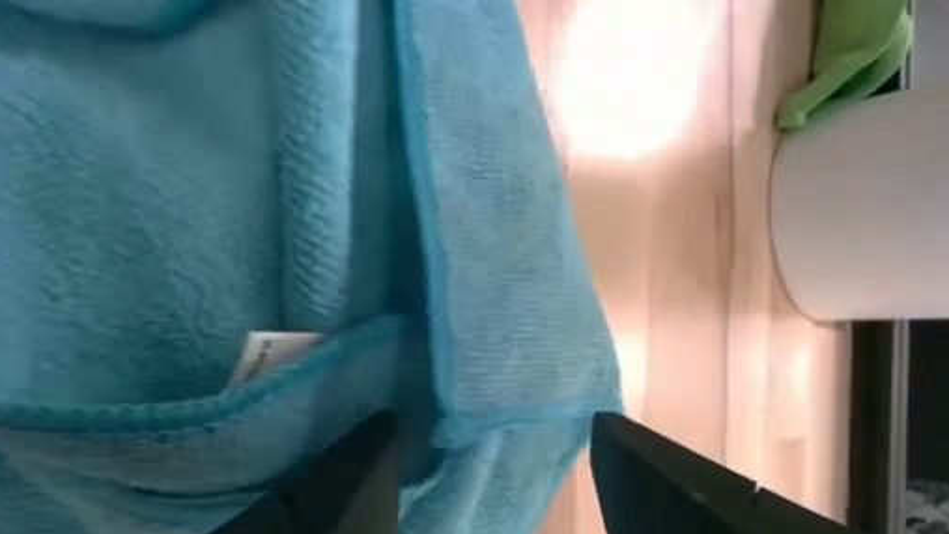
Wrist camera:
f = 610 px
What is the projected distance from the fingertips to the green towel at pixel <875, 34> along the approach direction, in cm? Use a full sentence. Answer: Counting only the direction the gripper points, the green towel at pixel <875, 34> is ahead of the jaw tips by 20.1 cm.
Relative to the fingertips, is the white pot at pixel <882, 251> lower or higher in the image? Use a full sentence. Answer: In the image, the white pot at pixel <882, 251> appears higher than the fingertips.
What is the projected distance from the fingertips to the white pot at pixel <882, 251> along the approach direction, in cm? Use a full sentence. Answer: Counting only the direction the gripper points, the white pot at pixel <882, 251> is ahead of the jaw tips by 13.8 cm.
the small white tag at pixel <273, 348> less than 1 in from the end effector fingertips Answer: No.
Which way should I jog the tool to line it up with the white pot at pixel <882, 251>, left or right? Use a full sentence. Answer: Measured against the claw, the white pot at pixel <882, 251> lies right.
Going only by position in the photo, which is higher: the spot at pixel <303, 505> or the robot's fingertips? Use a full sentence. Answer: The robot's fingertips are higher in the photo.
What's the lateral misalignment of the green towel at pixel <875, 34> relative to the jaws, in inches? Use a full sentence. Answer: Centering the tool tip on the green towel at pixel <875, 34> calls for a sideways translation of 6.9 in right.
